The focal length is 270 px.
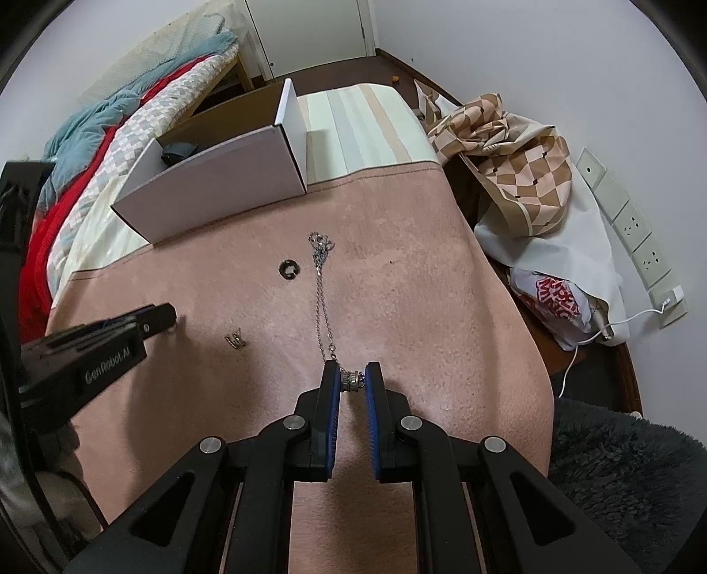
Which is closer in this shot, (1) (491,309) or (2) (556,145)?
(1) (491,309)

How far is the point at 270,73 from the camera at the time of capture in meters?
1.558

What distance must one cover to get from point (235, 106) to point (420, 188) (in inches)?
8.37

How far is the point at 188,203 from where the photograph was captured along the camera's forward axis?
0.193 m

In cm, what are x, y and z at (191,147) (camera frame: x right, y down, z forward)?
(-16.7, -16.0, 21.7)

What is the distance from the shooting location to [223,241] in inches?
8.11

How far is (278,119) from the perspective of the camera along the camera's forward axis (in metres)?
0.152

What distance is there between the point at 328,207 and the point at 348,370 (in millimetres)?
124

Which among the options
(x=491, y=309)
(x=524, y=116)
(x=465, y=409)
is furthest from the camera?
(x=524, y=116)

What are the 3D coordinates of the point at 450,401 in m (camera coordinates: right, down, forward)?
(0.053, 0.054, 0.132)

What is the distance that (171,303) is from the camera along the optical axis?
189mm

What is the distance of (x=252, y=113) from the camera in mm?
228

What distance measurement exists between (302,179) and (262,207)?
0.143ft

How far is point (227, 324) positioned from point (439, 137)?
566 mm

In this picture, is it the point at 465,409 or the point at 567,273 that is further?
the point at 567,273

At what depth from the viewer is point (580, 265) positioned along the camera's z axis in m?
0.386

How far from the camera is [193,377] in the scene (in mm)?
159
